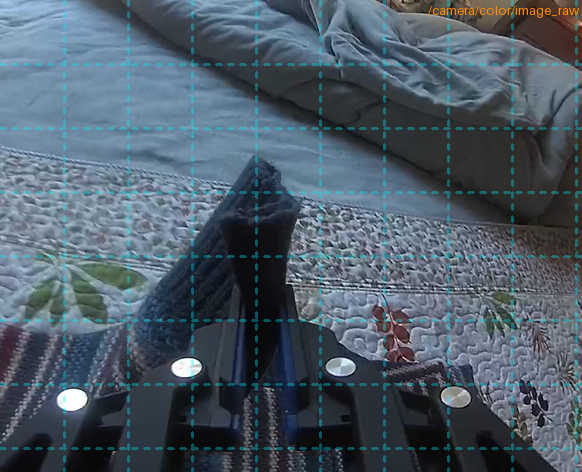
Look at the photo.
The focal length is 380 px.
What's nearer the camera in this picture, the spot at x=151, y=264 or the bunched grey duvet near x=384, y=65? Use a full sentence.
Measured from the camera, the closer of the spot at x=151, y=264 and the bunched grey duvet near x=384, y=65 is the spot at x=151, y=264.
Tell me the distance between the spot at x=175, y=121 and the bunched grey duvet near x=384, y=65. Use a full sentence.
In the real scene, the spot at x=175, y=121 and the bunched grey duvet near x=384, y=65 are separated by 17.2in, point to point.
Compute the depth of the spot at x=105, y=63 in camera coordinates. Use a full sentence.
From the viewpoint of this photo, the spot at x=105, y=63 is 24.4in away.
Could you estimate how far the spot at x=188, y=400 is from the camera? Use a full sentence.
The range from the camera to the spot at x=188, y=400 is 2.8in.
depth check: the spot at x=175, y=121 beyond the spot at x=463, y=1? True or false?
false
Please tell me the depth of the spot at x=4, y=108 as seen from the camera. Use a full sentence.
The distance from the camera to the spot at x=4, y=108 comes out to 17.6in.
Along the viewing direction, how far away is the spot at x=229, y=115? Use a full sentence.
The distance between the lens and the spot at x=229, y=115 is 25.6in.
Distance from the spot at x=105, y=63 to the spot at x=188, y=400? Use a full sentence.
In the real scene, the spot at x=188, y=400 and the spot at x=105, y=63 are separated by 29.5in, point to point.
